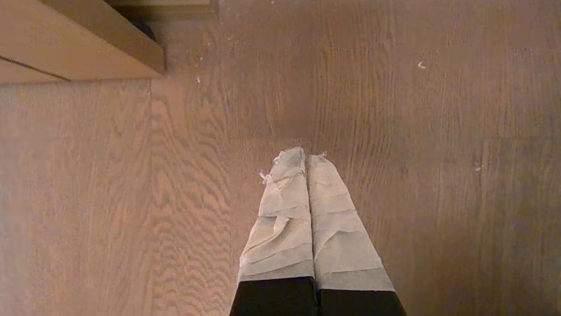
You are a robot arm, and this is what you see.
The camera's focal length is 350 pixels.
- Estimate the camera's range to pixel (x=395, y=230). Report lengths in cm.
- roughly 54.7 centimeters
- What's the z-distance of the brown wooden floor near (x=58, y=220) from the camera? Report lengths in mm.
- roughly 559 millimeters
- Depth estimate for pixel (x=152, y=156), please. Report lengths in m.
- roughly 0.551 meters
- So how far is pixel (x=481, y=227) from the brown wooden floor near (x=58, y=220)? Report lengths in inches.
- roughly 26.7 inches
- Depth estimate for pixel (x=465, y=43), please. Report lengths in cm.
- roughly 54.3 centimeters
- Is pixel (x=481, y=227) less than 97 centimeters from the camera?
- yes
